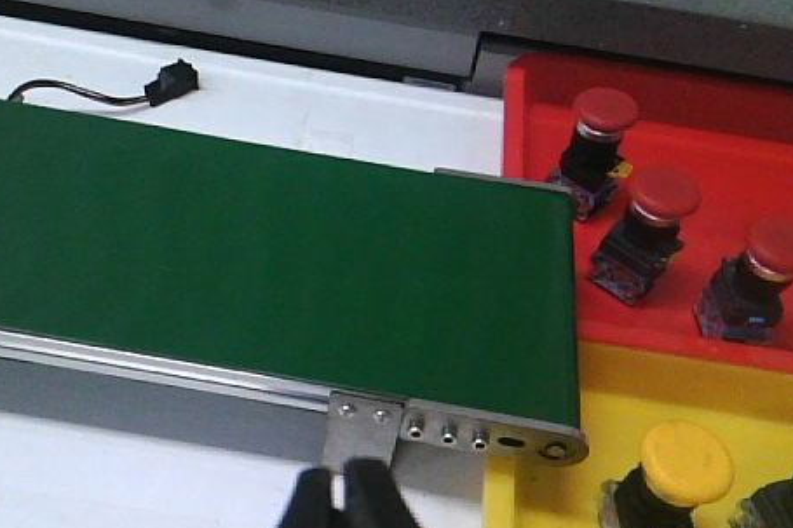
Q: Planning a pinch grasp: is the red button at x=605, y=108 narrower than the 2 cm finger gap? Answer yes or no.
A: No.
